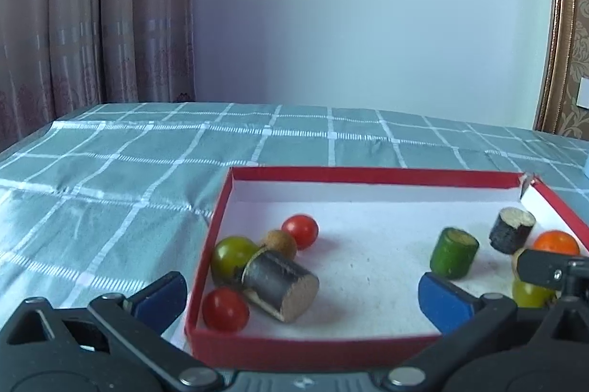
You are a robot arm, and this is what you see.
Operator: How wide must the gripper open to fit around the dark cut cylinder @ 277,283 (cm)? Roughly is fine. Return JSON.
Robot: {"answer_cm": 4}
